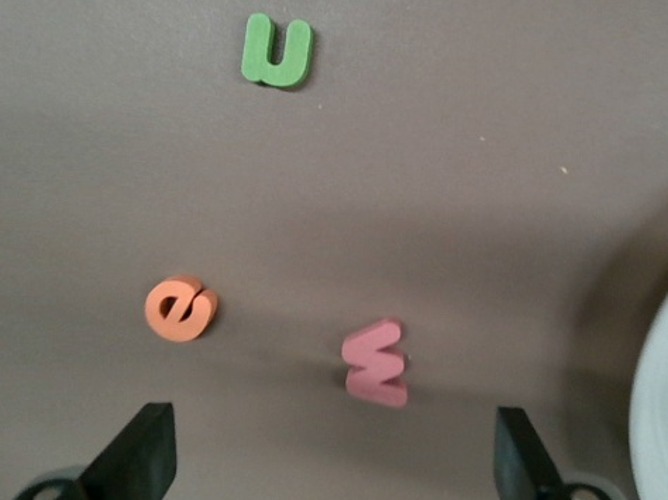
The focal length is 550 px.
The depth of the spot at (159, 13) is 8.0 in.
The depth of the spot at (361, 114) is 8.0 in.
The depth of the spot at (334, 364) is 9.0 in.
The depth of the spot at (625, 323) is 8.3 in.
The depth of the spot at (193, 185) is 8.6 in.
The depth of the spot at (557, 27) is 7.5 in.
